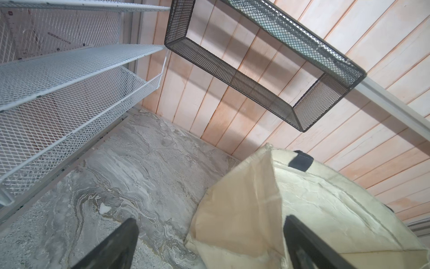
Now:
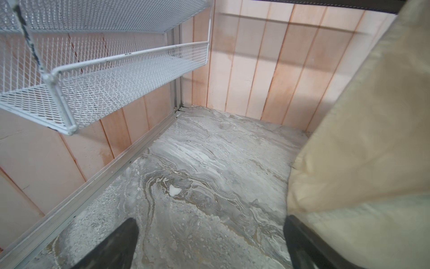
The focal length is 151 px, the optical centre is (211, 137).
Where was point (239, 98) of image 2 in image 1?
[186, 115]
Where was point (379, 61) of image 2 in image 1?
[248, 166]
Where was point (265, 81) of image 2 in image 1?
[209, 111]
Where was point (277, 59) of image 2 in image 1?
[221, 99]
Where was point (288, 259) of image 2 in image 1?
[177, 263]
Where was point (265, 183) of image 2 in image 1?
[182, 204]
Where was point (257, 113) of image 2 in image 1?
[199, 131]
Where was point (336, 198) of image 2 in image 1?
[211, 232]
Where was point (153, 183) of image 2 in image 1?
[85, 201]
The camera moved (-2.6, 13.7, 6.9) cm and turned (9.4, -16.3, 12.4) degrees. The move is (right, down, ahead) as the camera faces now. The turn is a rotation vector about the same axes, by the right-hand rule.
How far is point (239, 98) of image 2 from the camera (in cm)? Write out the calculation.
Same point in image 1: (186, 115)
Lens distortion: small
Corrected for the turn = (186, 115) rotated by (-9.4, 16.3, -12.4) degrees = (228, 141)
Disparity in y = 141 - 98 = 43 px
Pixels from centre = 141 - 137 = 4 px
Depth = (focal length * move down - pixels from centre * move ahead) / disparity = (151 * 13.7 - 4 * 6.9) / 43 = (2068.7 - 27.6) / 43 = 2041.1 / 43 = 47.5 cm
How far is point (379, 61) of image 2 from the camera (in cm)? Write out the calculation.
Same point in image 1: (248, 166)
Lens distortion: small, but non-square pixels can throw off triangulation
Depth by eye ≈ 15.4 cm
